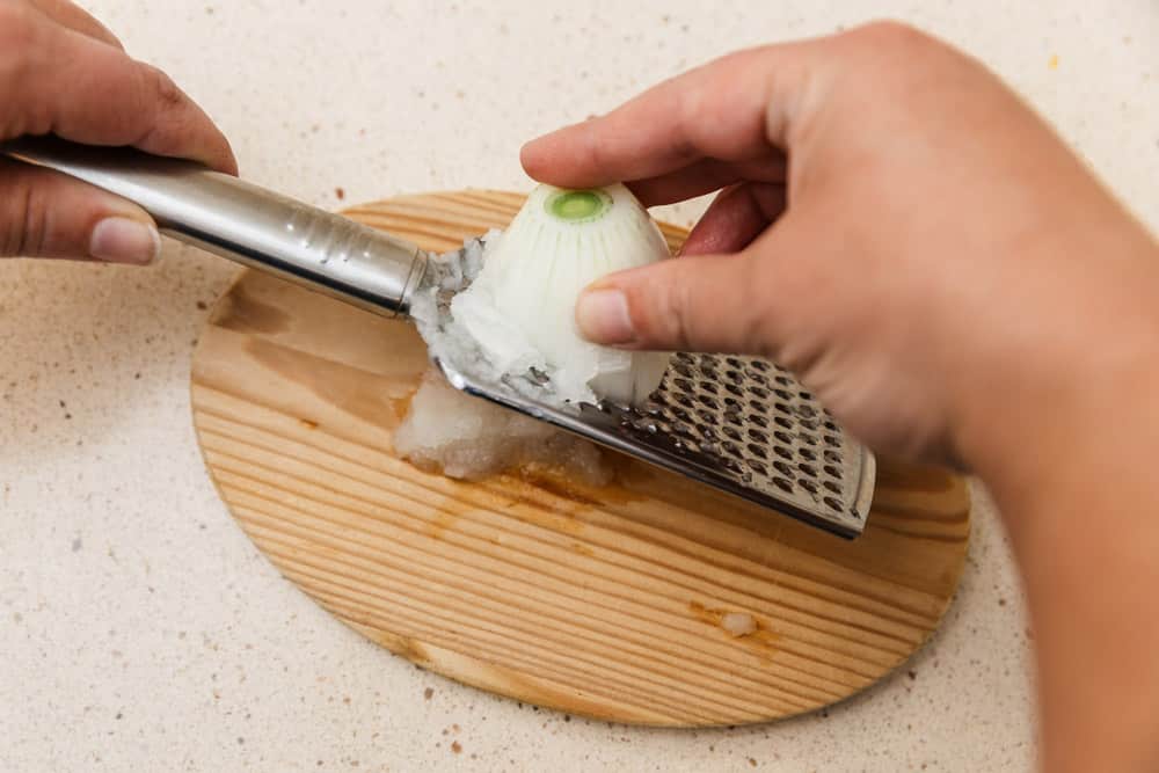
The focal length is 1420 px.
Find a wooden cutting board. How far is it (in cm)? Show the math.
Pixel: (546, 539)
Opposite edges: (192, 394), (899, 661)
Size in the image = √((899 - 192)² + (661 - 394)²) = 756 px
Real size ≈ 21.4 cm
Depth = focal length × real size / size in the image = 1420 × 21.4 / 756 = 40.2 cm
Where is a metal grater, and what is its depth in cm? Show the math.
Pixel: (724, 437)
Opposite edges: (436, 361), (874, 475)
Size in the image = √((874 - 436)² + (475 - 361)²) = 453 px
Real size ≈ 12.4 cm
Depth = focal length × real size / size in the image = 1420 × 12.4 / 453 = 38.9 cm
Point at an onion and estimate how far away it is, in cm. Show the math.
Pixel: (553, 286)
Opposite edges: (555, 395), (574, 191)
Size in the image = √((574 - 555)² + (395 - 191)²) = 205 px
Real size ≈ 5.4 cm
Depth = focal length × real size / size in the image = 1420 × 5.4 / 205 = 37.4 cm
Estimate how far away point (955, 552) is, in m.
0.41
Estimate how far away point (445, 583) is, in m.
0.40
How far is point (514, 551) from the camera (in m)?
0.40
